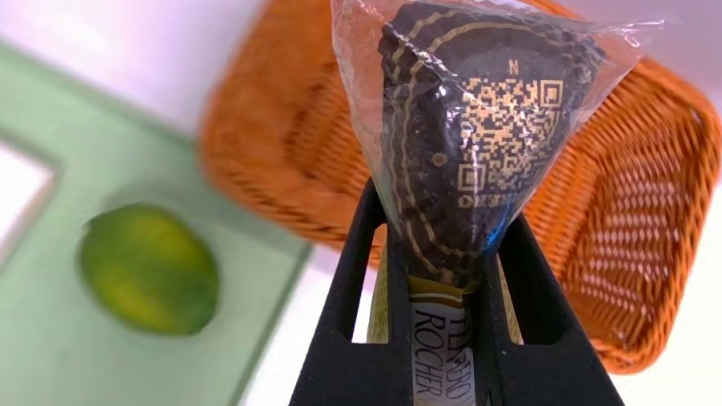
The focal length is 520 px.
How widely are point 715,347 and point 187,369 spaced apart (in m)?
0.395

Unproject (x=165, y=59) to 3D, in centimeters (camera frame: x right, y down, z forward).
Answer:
(-13.2, -9.7, 35.8)

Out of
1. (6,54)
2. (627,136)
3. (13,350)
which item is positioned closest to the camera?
(13,350)

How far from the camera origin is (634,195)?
0.359 meters

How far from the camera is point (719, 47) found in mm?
295

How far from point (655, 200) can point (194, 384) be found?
32.3cm

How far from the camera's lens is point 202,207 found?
34.5cm

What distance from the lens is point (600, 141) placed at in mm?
381

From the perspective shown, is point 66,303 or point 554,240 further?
point 554,240

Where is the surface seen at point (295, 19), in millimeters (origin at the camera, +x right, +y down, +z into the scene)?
(-37, -105, 299)

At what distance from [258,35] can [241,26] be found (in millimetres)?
101

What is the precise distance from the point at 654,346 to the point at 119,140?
352mm

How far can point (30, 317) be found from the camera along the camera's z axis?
1.042 ft

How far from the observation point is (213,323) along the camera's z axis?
33.5 cm

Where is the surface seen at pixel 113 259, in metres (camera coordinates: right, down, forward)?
(-0.128, 0.029, 0.274)

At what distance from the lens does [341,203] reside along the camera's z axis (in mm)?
314

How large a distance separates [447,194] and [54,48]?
35.4 centimetres

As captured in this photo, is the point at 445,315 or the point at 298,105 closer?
the point at 445,315

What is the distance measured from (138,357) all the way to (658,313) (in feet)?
1.036

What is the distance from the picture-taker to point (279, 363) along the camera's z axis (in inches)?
13.35

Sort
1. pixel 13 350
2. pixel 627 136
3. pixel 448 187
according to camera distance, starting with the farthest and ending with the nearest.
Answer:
pixel 627 136 → pixel 13 350 → pixel 448 187

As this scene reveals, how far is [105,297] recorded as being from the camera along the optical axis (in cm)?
27.6

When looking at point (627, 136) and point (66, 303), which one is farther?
point (627, 136)
